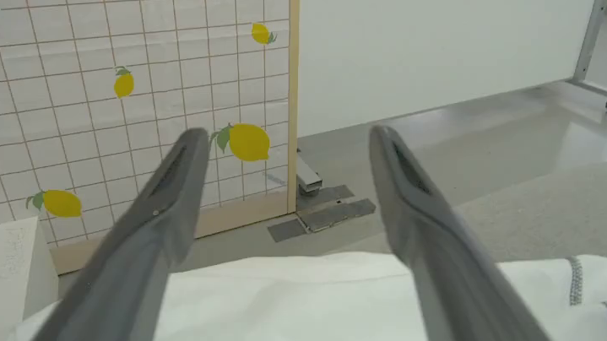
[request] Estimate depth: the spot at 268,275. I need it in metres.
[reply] 0.253 m
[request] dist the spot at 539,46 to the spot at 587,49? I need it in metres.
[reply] 0.223 m
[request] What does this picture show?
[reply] Two grey gripper fingers reach over a white cloth-like item, with a tiled panel decorated with lemons and a grey floor behind it.
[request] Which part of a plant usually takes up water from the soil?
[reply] The roots.
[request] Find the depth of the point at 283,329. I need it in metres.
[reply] 0.226 m
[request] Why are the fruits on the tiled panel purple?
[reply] They aren't purple; they're yellow.
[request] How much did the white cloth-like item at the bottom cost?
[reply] The photo can't tell me that.
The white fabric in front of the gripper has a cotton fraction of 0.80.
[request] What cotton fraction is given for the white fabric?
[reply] The cotton fraction given for the white fabric is 0.80.
